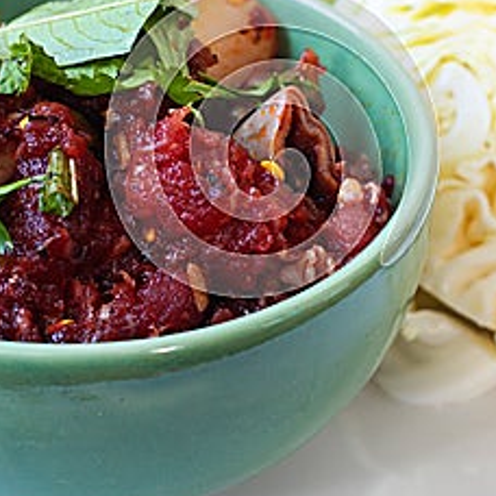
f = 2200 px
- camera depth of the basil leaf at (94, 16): 0.479 m
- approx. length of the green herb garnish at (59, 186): 0.014 m
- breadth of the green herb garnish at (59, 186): 0.007 m
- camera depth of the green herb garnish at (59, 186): 0.445 m
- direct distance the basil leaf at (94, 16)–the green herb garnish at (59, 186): 0.049 m
